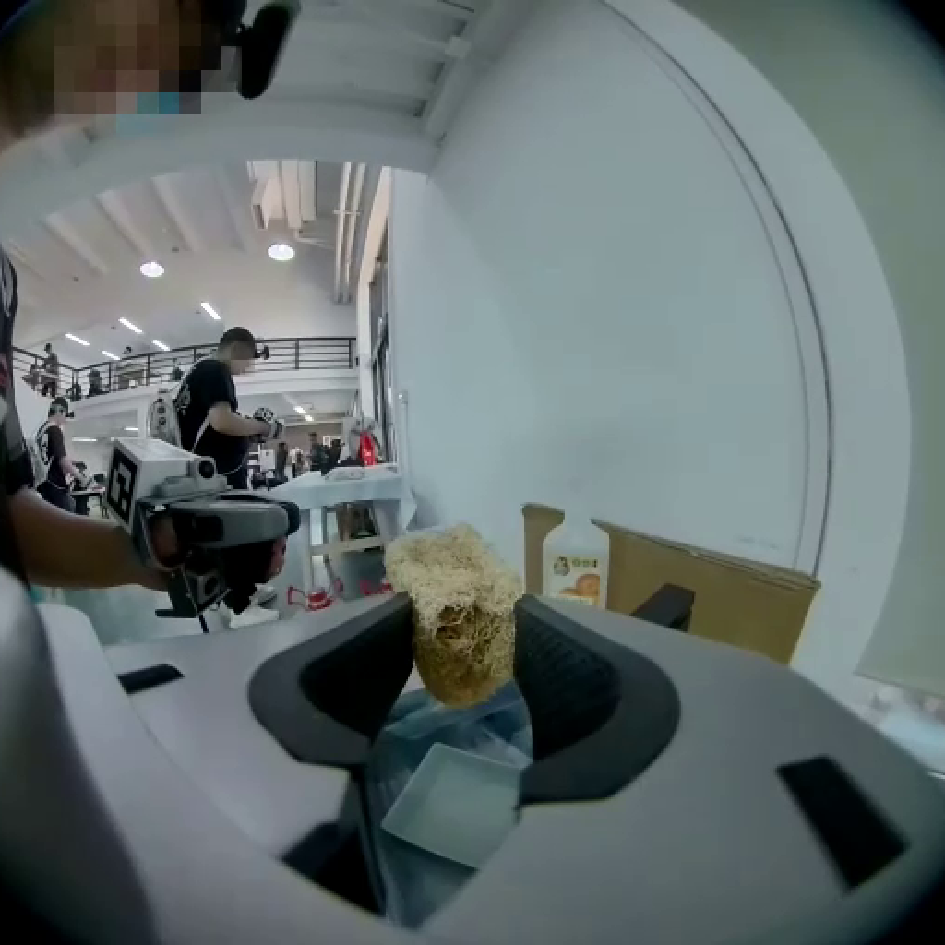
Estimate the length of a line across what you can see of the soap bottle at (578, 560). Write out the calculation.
True size ≈ 9.2 cm
Opposite edges: (543, 560), (608, 560)
Size in the image = 608 - 543 = 65 px
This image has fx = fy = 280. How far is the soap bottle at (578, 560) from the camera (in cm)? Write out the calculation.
Distance = focal length * true size / size in the image = 280 * 9.2 / 65 = 39.6 cm
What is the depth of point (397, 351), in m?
2.101
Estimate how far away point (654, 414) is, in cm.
40.1
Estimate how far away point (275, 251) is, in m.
4.143
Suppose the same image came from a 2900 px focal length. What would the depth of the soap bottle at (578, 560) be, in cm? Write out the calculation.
Distance = focal length * true size / size in the image = 2900 * 9.2 / 65 = 410.5 cm
